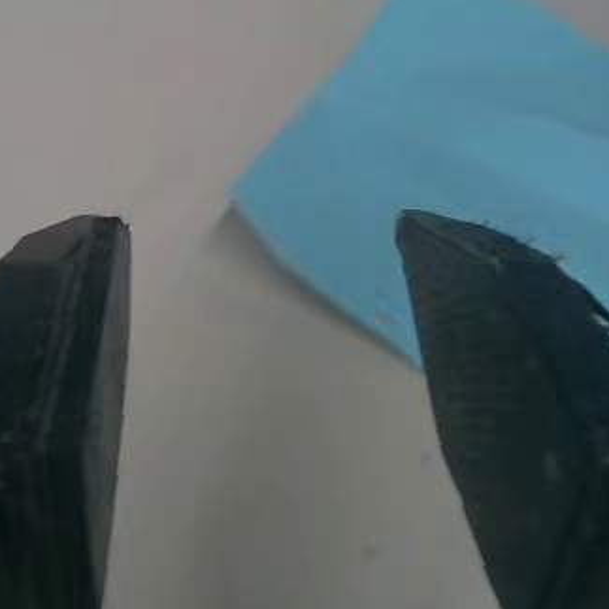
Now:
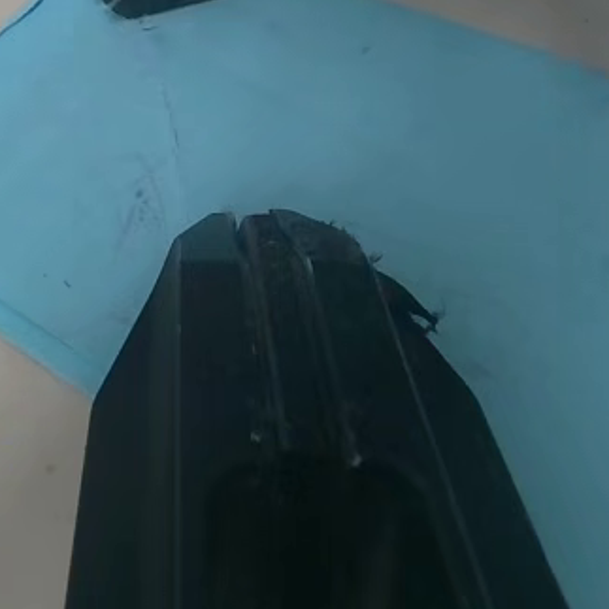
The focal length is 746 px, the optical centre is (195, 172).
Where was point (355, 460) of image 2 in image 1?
on the gripper
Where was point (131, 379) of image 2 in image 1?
on the gripper
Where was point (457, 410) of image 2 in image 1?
on the gripper
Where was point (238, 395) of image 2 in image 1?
on the gripper
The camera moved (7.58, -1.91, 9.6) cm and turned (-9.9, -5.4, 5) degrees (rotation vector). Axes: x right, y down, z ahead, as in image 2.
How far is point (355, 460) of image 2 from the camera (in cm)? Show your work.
Same point in image 1: it moves with the camera, so can't triangulate
Depth by eye: about 5.6 cm
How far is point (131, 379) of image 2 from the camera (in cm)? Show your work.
Same point in image 1: it moves with the camera, so can't triangulate
Depth by eye: about 6.5 cm
